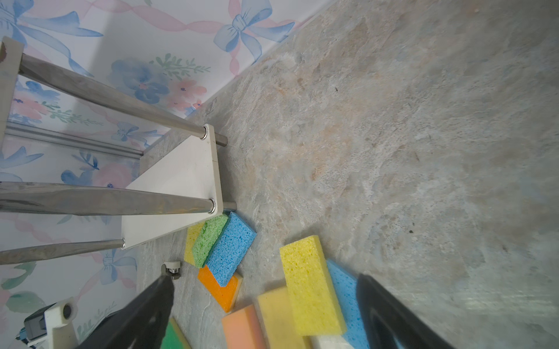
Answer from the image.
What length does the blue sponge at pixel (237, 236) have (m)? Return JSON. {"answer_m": 0.12}
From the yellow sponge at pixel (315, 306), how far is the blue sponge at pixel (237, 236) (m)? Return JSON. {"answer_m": 0.19}
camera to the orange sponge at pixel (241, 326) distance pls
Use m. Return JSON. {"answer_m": 0.36}
